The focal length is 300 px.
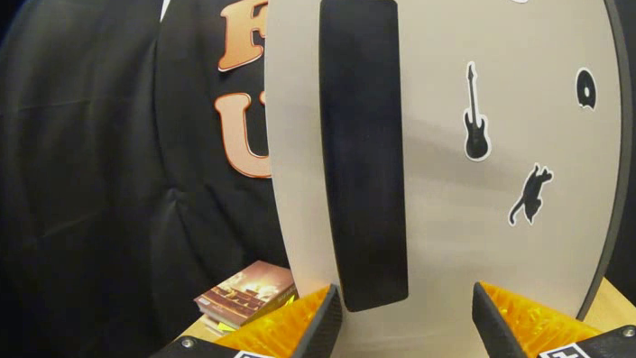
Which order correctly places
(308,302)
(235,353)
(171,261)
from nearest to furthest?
(235,353) < (308,302) < (171,261)

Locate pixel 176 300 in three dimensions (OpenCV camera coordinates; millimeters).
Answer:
(-593, 527, 968)

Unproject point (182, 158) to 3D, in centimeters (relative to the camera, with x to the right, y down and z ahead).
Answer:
(-50.7, -7.8, 101.1)

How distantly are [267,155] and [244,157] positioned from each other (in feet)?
0.304

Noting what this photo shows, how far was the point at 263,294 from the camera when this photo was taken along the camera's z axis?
2.043ft

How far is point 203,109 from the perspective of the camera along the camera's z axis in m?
0.958

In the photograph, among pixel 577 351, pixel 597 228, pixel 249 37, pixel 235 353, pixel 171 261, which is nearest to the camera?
pixel 577 351

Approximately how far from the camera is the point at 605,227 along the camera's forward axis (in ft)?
0.705

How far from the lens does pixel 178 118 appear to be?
99.4cm

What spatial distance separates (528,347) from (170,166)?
1.122m

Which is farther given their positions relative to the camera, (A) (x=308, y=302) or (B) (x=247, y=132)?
(B) (x=247, y=132)

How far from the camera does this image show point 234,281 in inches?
26.67

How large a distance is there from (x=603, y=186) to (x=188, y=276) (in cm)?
121.2

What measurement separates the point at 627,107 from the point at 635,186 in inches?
28.67

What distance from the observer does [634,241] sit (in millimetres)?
535

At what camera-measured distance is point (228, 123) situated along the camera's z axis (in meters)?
0.920

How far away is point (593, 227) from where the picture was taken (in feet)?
0.678

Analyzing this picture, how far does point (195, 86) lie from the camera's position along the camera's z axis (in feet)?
3.145

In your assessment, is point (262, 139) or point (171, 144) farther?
point (171, 144)

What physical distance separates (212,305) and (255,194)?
445mm

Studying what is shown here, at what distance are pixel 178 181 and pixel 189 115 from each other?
0.874ft

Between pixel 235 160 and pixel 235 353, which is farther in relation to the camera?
pixel 235 160

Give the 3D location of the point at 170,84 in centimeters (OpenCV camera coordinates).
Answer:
(-59.5, -39.0, 98.7)
